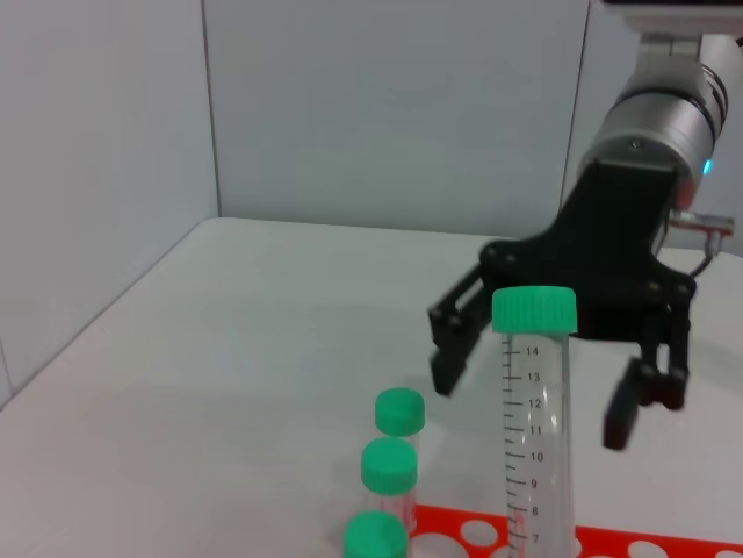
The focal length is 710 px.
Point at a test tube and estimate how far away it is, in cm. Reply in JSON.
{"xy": [388, 458], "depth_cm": 26.0}
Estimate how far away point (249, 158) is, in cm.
78.3
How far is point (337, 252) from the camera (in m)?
0.72
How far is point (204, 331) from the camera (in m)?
0.57
